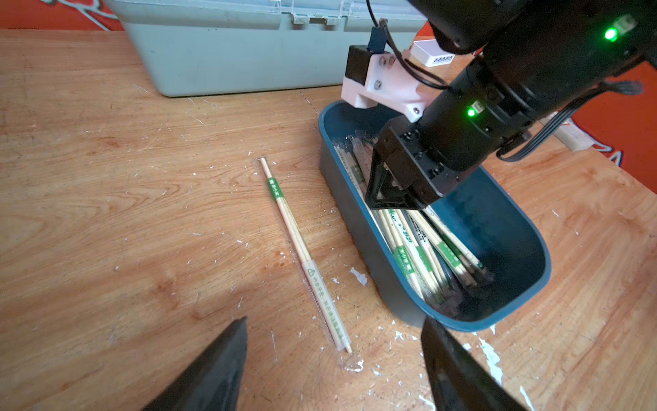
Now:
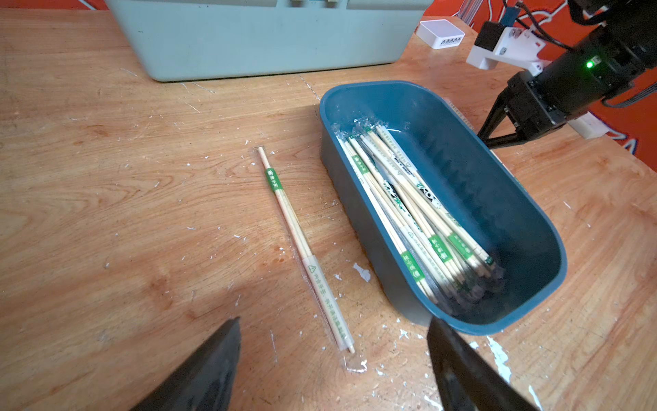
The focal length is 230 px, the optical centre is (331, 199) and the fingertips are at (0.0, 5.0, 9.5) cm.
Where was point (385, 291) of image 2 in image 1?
[381, 294]
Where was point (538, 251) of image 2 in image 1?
[525, 254]
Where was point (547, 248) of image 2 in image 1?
[532, 251]
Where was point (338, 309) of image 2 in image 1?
[336, 310]
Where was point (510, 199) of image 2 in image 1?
[498, 206]
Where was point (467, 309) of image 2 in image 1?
[458, 308]
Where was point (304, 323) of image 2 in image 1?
[303, 324]
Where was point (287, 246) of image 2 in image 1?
[288, 251]
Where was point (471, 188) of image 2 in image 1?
[462, 196]
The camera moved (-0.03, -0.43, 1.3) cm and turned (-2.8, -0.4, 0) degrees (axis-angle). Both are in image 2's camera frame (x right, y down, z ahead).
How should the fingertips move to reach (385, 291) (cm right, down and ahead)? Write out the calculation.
Match in image 1: (381, 294)
Lens distortion: small
Corrected for the turn = (381, 294) rotated by (2.8, 0.4, 0) degrees = (382, 281)
Parallax in y = 281 - 291 = -10 px
Pixels from centre = 281 - 199 = 82 px
Depth = (focal length * move down - pixels from centre * move ahead) / parallax = (230 * (-0.43) - 82 * 1.3) / (-10) = (-98.9 - 106.6) / (-10) = -205.5 / (-10) = 20.6 cm
Right of the camera: about 4.8 cm
Down from the camera: about 7.7 cm
Offset = (right, down, depth) - fingertips = (4.8, 7.7, 20.6) - (0.0, 5.0, 9.5) = (4.8, 2.7, 11.1) cm
Between the fingers? no
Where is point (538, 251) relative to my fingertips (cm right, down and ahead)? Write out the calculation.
Match in image 1: (525, 254)
Lens distortion: small
Corrected for the turn = (525, 254) rotated by (2.8, 0.4, 0) degrees = (526, 243)
Parallax in x = 526 - 538 = -12 px
Pixels from centre = 526 - 331 = 195 px
Depth = (focal length * move right - pixels from centre * move ahead) / parallax = (230 * (-0.03) - 195 * 1.3) / (-12) = (-6.9 - 253.5) / (-12) = -260.4 / (-12) = 21.7 cm
Right of the camera: about 19.6 cm
Down from the camera: about 4.6 cm
Offset = (right, down, depth) - fingertips = (19.6, 4.6, 21.7) - (0.0, 5.0, 9.5) = (19.6, -0.4, 12.2) cm
Between the fingers? no
